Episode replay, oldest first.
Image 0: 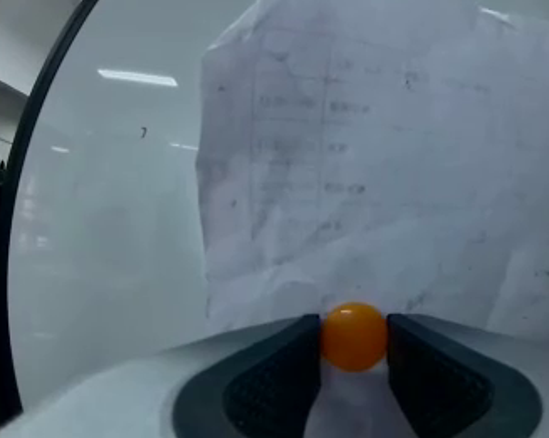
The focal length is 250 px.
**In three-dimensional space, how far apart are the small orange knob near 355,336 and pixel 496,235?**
about 8.1 centimetres

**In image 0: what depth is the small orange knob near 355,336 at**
about 10.1 centimetres

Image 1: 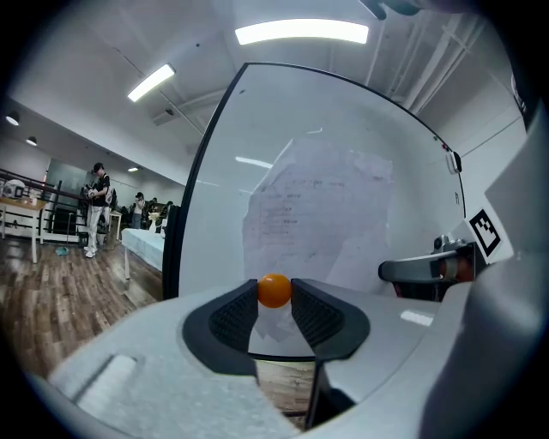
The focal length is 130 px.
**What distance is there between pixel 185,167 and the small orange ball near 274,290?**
about 454.3 centimetres

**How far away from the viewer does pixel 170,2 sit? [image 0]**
about 14.8 centimetres

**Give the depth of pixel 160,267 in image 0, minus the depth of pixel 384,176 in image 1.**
-14.6 centimetres

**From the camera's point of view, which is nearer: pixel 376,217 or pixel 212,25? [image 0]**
pixel 376,217

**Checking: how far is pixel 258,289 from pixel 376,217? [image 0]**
about 6.0 centimetres

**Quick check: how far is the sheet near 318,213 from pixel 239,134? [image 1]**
about 25.7 centimetres

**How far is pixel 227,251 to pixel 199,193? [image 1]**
about 14.2 centimetres

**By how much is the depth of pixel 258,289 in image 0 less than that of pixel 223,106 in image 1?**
17.2 centimetres

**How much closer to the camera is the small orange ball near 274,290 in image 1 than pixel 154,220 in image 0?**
3.2 centimetres

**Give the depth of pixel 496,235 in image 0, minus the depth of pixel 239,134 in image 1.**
-18.8 centimetres

